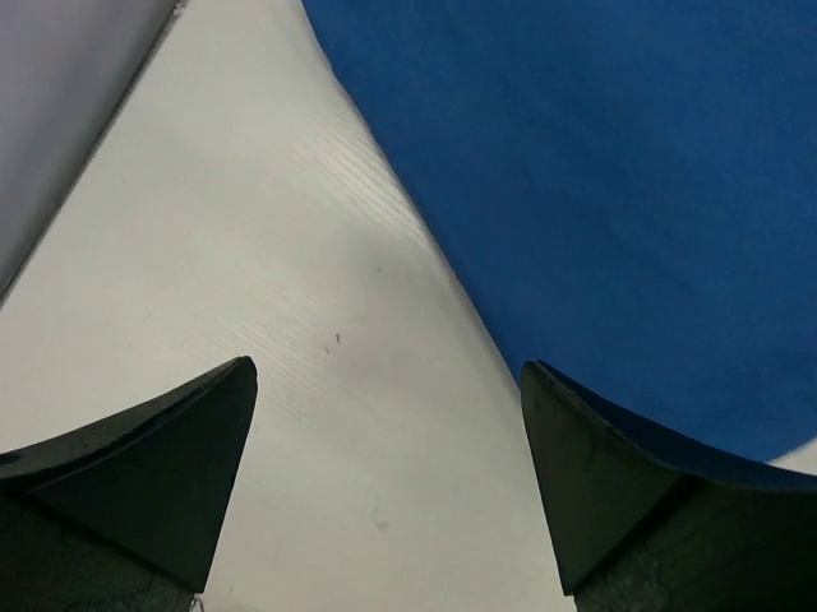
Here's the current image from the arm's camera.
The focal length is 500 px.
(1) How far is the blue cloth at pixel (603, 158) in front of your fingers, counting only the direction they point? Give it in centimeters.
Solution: 15.6 centimeters
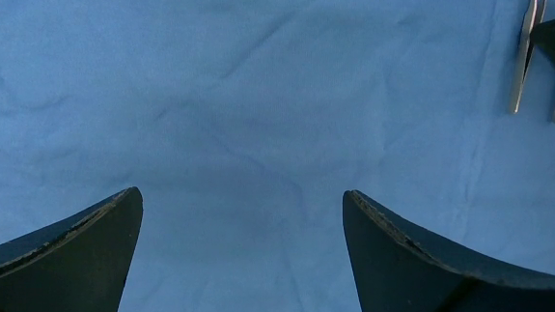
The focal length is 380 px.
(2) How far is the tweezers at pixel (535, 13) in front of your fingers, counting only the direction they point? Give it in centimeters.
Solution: 20.3 centimeters
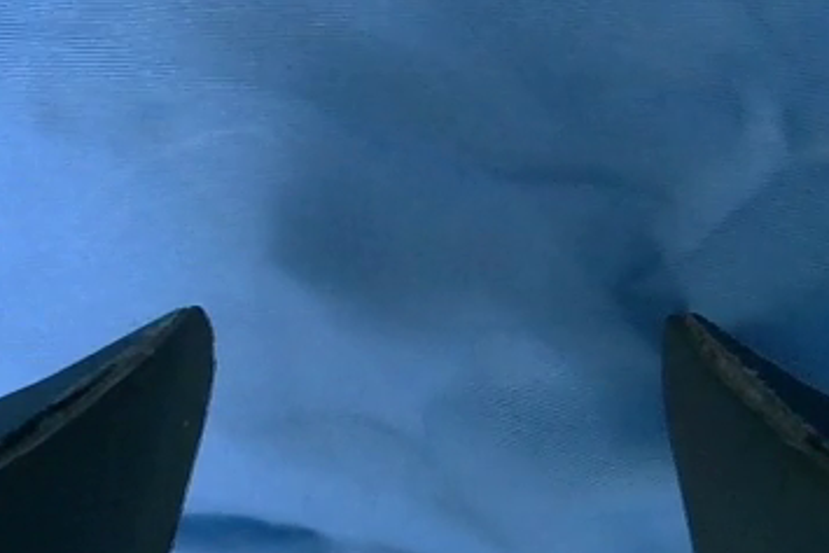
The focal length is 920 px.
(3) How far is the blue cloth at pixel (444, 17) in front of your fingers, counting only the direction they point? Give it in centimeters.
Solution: 2.8 centimeters
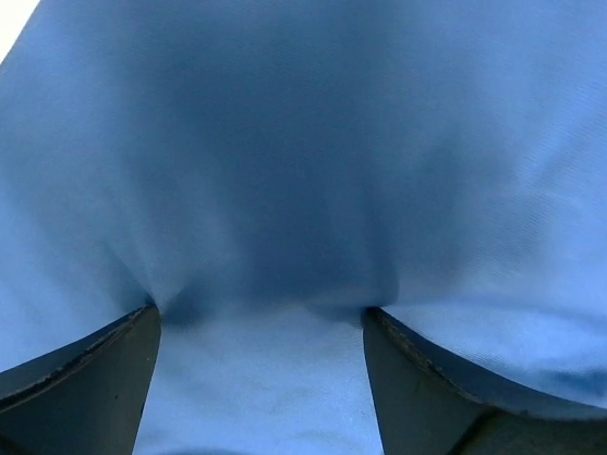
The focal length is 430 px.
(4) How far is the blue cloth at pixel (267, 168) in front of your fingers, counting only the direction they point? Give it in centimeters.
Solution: 1.3 centimeters
